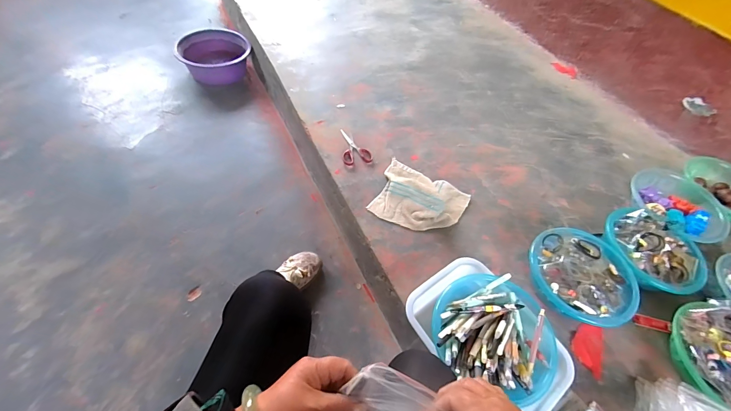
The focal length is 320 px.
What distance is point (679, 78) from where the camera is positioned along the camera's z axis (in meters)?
1.120

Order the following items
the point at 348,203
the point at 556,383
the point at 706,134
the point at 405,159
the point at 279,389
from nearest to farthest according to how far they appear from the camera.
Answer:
the point at 279,389 < the point at 556,383 < the point at 348,203 < the point at 405,159 < the point at 706,134

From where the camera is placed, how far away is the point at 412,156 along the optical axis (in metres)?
0.963

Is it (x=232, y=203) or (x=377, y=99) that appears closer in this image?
(x=232, y=203)

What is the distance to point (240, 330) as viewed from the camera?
0.397 m

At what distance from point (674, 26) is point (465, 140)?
833 millimetres

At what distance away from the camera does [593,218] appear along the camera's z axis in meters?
0.905

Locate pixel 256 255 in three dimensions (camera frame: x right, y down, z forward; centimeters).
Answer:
(-31.2, 14.2, 92.3)

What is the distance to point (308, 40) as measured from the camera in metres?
1.301

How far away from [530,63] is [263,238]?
1.303 m

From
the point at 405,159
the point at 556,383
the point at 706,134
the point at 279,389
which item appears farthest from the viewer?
the point at 706,134

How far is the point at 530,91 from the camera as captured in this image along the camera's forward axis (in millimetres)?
1264

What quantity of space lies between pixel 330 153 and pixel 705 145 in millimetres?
1262

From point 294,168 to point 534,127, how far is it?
2.757 feet

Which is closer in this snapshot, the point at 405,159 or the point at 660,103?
the point at 405,159

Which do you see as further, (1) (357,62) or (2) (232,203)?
(1) (357,62)

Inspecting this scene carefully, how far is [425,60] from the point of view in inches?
49.68

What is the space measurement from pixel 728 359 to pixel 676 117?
923mm

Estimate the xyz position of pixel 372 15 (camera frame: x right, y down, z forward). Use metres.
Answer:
(0.032, -0.878, 1.490)

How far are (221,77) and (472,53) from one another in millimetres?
1053

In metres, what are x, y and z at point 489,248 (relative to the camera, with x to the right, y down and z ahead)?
(0.312, 0.109, 0.813)

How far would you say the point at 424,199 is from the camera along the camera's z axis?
83.7 centimetres

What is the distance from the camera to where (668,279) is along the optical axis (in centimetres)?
72.7
